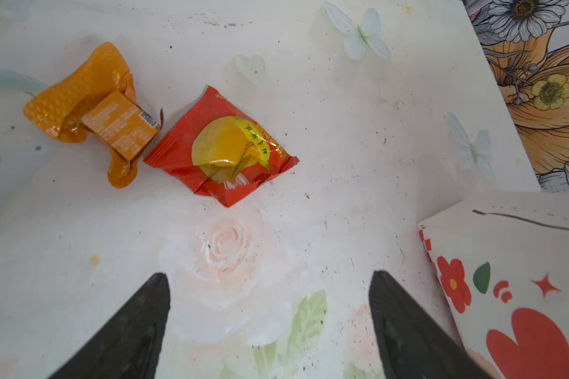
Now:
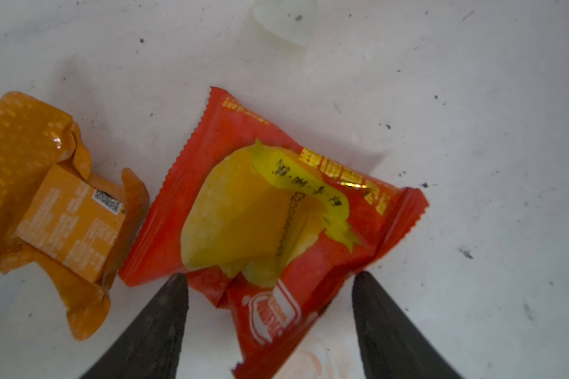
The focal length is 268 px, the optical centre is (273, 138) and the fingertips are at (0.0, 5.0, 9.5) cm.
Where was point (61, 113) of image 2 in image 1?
[126, 65]
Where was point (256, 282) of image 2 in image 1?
[220, 181]
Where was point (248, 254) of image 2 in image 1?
[223, 164]
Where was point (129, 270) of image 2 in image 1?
[152, 159]
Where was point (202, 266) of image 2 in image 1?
[200, 163]
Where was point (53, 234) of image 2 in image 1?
[108, 128]
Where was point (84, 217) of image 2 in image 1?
[131, 124]
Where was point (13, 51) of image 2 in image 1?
[79, 14]
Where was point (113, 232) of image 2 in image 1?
[148, 136]
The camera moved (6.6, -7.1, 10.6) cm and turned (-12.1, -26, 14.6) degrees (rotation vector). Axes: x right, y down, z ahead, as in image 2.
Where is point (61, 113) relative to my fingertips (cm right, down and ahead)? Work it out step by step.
In image 1: (126, 65)
Lens distortion: small
With the camera's turn undone = (126, 65) rotated by (12.1, 26, -14.6) degrees = (236, 38)
Shift in x = 236 - 61 = 175 px
Pixels from centre = 236 - 273 = -37 px
Depth = (focal length · move right - pixels from centre · move ahead) / shift = (268 · 6.6 - (-37) · 10.6) / 175 = (1768.8 - (-392.2)) / 175 = 2161 / 175 = 12.3 cm
Right of the camera = (x - centre x) · depth / focal length = (61 - 273) · 12.3 / 268 = -9.7 cm
Down from the camera = (y - centre y) · depth / focal length = (113 - 138) · 12.3 / 268 = -1.1 cm
Offset = (right, down, depth) - fingertips = (-9.7, -1.1, 12.3) - (0.0, 5.0, 9.5) = (-9.7, -6.1, 2.8) cm
Is that point where the fingertips would close? no
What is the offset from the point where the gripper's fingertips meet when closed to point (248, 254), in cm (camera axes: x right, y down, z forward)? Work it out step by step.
In image 1: (223, 164)
Lens distortion: small
With the camera's turn undone = (223, 164) rotated by (12.1, 26, -14.6) degrees = (347, 103)
Shift in y = 103 - 254 = -151 px
Pixels from centre = 103 - 138 = -35 px
Depth = (focal length · move down - pixels from centre · move ahead) / shift = (268 · (-7.1) - (-35) · 10.6) / (-151) = (-1902.8 - (-371)) / (-151) = -1531.8 / (-151) = 10.1 cm
Right of the camera ≈ -0.9 cm
Down from the camera ≈ 4.1 cm
Offset = (right, down, depth) - fingertips = (-0.9, 4.1, 10.1) - (0.0, 5.0, 9.5) = (-0.9, -0.9, 0.6) cm
Is that point where the fingertips would close? maybe
